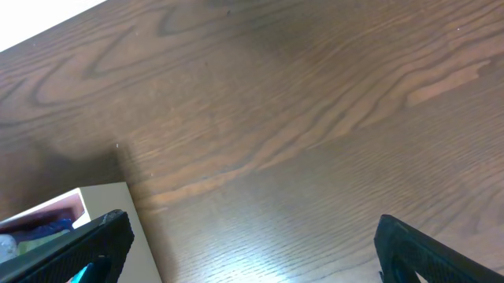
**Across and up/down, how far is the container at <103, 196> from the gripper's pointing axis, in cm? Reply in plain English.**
The sideways and vertical offset from the gripper's axis to the container at <103, 196> is 18.7 centimeters left and 12.8 centimeters down.

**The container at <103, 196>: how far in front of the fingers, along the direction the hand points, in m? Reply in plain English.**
Along the gripper's pointing direction, the container at <103, 196> lies ahead of the fingertips by 0.191 meters.

